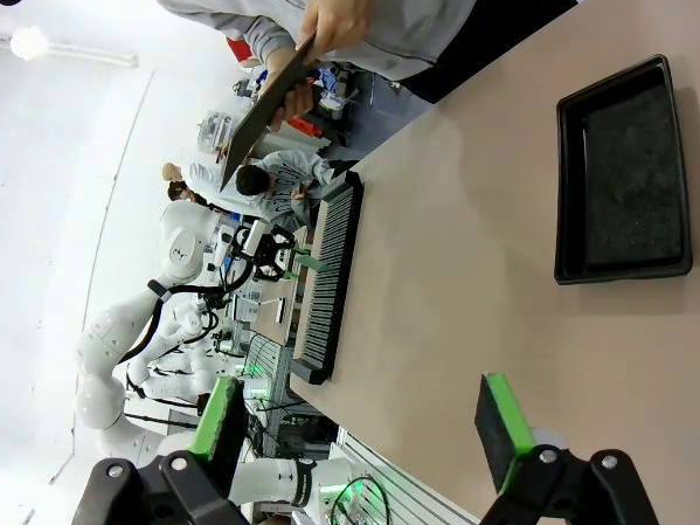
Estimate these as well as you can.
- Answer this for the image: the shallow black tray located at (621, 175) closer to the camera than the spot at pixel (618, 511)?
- no
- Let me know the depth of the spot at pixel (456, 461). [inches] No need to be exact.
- Somewhere near 18 in.
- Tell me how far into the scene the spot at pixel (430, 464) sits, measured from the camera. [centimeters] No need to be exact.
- About 49 cm.
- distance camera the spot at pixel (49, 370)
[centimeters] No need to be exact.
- I'd say 424 cm.
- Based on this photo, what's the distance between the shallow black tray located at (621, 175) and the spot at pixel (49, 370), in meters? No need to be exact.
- My estimate is 5.82 m.
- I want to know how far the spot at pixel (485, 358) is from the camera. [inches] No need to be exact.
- It's 18 in away.
